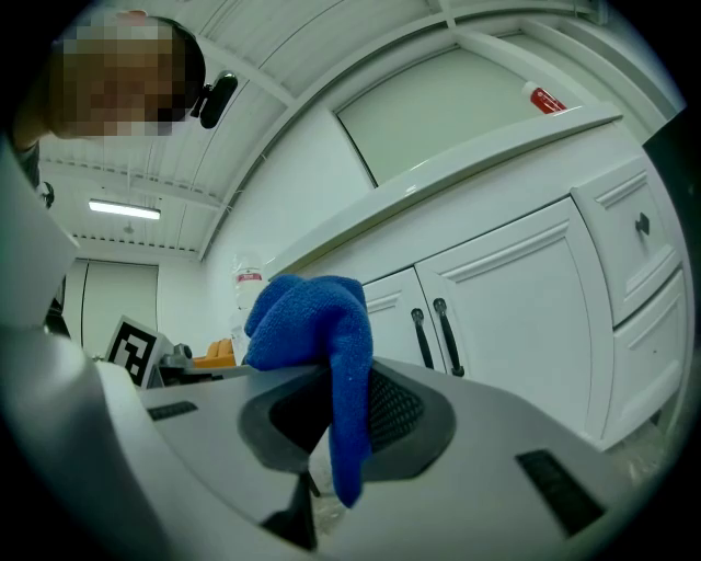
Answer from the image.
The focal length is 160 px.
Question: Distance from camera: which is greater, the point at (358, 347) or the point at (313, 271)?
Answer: The point at (313, 271).

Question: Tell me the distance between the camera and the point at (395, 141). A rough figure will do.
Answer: Roughly 38 inches.

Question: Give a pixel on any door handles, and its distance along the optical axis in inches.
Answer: (448, 335), 8 inches

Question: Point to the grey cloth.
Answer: Not in view.

